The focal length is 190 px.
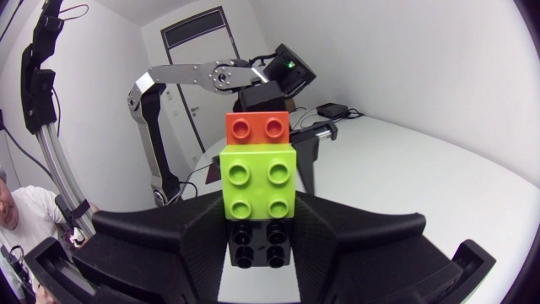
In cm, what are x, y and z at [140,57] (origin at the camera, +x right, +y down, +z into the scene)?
(-172.3, -118.8, 211.7)

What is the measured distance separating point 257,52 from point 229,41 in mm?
458

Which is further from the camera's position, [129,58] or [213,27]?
[213,27]

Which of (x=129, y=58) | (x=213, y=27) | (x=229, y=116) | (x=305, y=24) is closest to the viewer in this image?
(x=229, y=116)

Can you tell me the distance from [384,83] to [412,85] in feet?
0.568

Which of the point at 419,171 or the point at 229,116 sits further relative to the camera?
the point at 419,171

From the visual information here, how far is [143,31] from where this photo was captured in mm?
2261

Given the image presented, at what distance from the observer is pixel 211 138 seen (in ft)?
9.841

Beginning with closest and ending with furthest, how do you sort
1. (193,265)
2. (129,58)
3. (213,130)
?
(193,265), (129,58), (213,130)

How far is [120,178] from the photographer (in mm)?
1277

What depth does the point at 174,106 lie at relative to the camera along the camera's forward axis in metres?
2.792

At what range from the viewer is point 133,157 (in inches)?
61.45

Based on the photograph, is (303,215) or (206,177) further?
(206,177)

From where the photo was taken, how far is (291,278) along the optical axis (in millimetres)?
278

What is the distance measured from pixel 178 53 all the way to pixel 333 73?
235.3 centimetres

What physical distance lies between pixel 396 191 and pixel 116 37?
2.744m

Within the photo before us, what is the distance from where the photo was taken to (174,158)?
2.442 m

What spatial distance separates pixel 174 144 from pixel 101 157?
150.2cm

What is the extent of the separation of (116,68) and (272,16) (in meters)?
1.788

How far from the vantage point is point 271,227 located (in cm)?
8.5

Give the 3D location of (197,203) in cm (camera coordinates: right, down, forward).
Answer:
(-2.8, 2.5, 7.4)

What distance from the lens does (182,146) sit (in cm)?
290.9

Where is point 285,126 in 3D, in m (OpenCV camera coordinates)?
(0.012, -0.008, 0.100)
